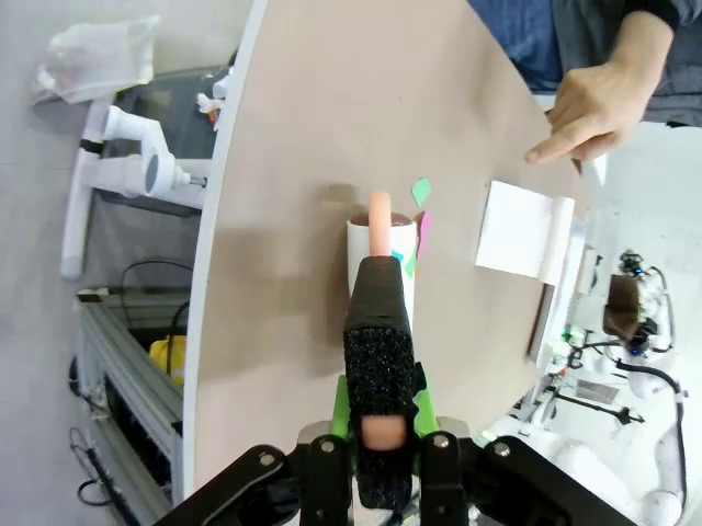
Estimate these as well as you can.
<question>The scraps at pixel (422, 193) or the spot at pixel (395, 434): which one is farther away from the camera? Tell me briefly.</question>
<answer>The scraps at pixel (422, 193) is more distant.</answer>
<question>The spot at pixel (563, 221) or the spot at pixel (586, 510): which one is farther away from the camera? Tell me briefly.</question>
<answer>The spot at pixel (563, 221) is more distant.</answer>
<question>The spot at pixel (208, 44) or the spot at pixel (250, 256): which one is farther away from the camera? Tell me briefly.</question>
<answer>The spot at pixel (208, 44) is more distant.</answer>
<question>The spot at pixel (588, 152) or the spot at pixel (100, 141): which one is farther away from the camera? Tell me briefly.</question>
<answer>The spot at pixel (100, 141) is more distant.</answer>
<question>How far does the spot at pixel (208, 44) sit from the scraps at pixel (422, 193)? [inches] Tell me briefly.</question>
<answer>It comes to 36in.</answer>
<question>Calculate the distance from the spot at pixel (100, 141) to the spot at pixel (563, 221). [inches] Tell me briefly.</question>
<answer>They're about 38in apart.</answer>
